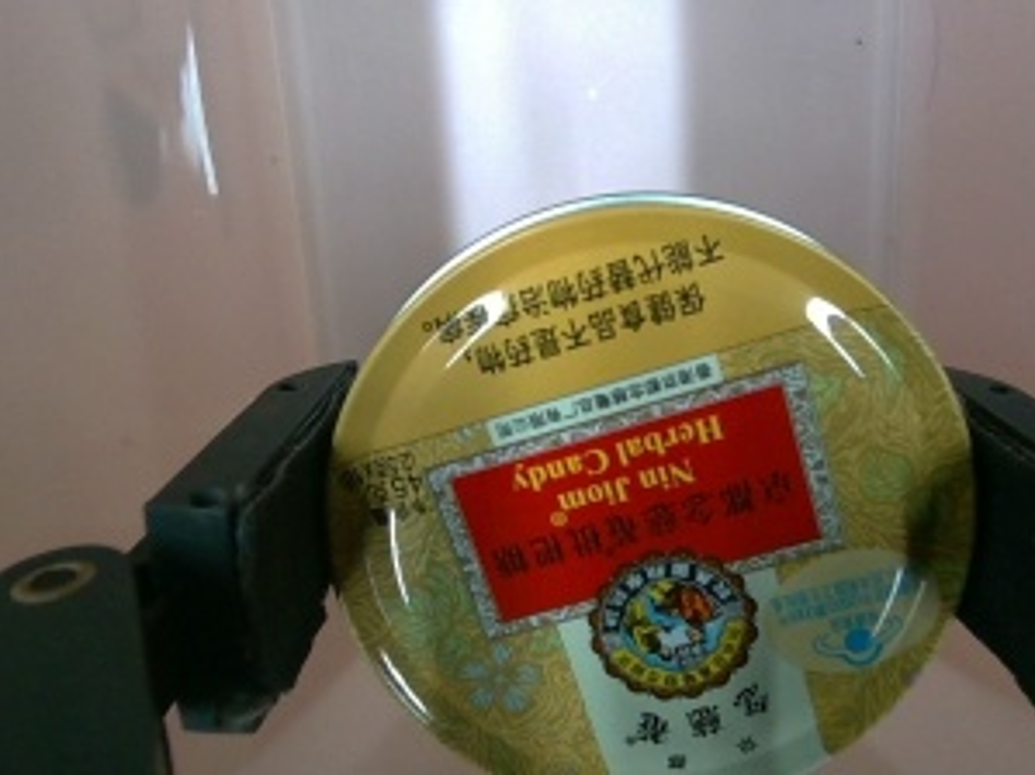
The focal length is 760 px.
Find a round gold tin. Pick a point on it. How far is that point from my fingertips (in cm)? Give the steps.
Where the fingertips would meet: pixel (622, 402), depth ≈ 11.2 cm
Round gold tin: pixel (652, 468), depth ≈ 6.8 cm
Forward = object depth - fingertip depth = 6.8 - 11.2 = -4.4 cm
Right of the fingertips ≈ -0.1 cm
Down from the fingertips ≈ 0.3 cm
Straight-line distance = √(forward² + right² + down²) = √((-4.4)² + (-0.1)² + 0.3²) = 4.4 cm
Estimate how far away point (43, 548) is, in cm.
19.4
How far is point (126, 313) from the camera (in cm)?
18.2
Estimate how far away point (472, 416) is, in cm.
6.7
